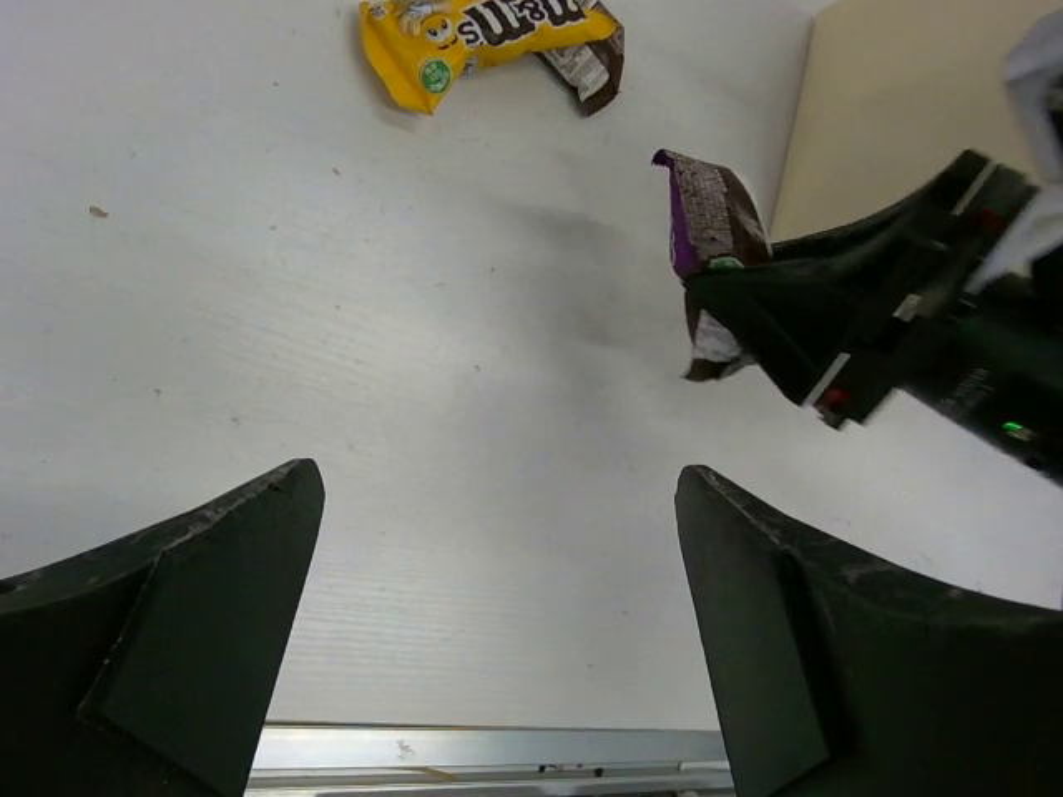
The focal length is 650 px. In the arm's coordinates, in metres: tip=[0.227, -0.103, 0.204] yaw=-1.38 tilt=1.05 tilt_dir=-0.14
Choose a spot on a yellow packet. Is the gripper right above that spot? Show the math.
Yellow packet: pixel (429, 42)
Spot straight below the gripper: (314, 464)
Gap right in the picture ≈ 0.041 m
Gap up in the picture ≈ 0.206 m
Picture right, in the arm's axes = (cos(yaw), sin(yaw)) = (cos(-1.38), sin(-1.38)) = (0.190, -0.982)
Picture up, in the arm's axes = (-sin(yaw), cos(yaw)) = (0.982, 0.190)
Move = gap right × picture right + gap up × picture up = 0.041 × (0.190, -0.982) + 0.206 × (0.982, 0.190) = (0.210, -0.001) m
Goal = tip + move = (0.227, -0.103) + (0.210, -0.001) = (0.437, -0.104) m
Length of the move = √(0.210² + (-0.001)²) = 0.210 m
Lined up (within 0.02 m)? 0.210 ≥ 0.02, so no
